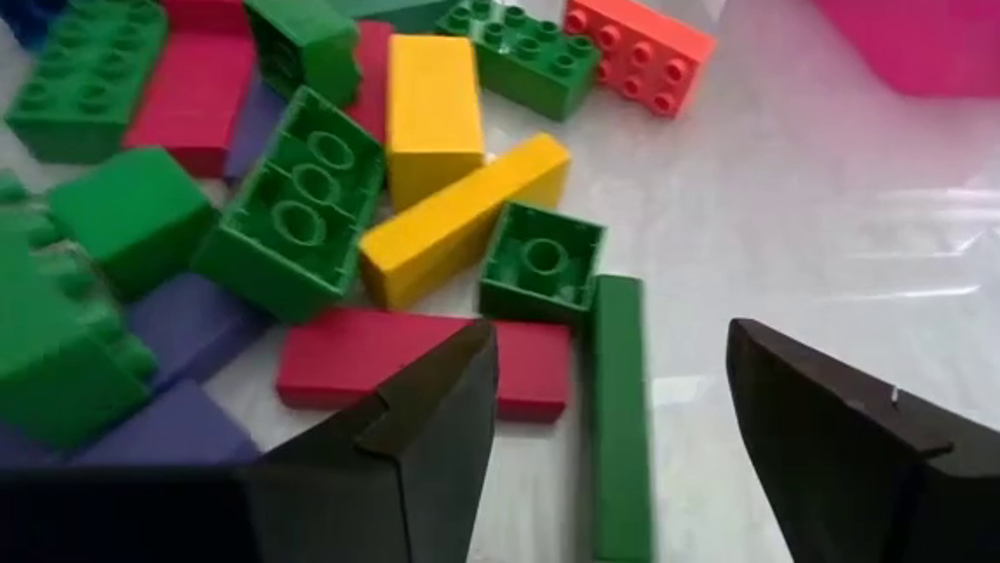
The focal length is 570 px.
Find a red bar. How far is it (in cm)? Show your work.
Pixel: (183, 124)
Endpoints: (150, 83), (237, 111)
Span in pixels = sqrt((237 - 150)^2 + (111 - 83)^2) = 91 px
Real span: about 3.1 cm
Depth = focal length * real span / span in pixels = 570 * 3.1 / 91 = 19.4 cm
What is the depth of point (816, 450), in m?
0.076
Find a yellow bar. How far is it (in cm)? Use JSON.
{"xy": [427, 243], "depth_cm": 16.1}
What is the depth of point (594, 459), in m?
0.145
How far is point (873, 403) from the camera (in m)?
0.069
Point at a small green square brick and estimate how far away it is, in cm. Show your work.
Pixel: (540, 260)
Endpoints: (530, 320), (550, 210)
Span in pixels = sqrt((550 - 530)^2 + (320 - 210)^2) = 112 px
Real span: about 3.5 cm
Depth = focal length * real span / span in pixels = 570 * 3.5 / 112 = 17.8 cm
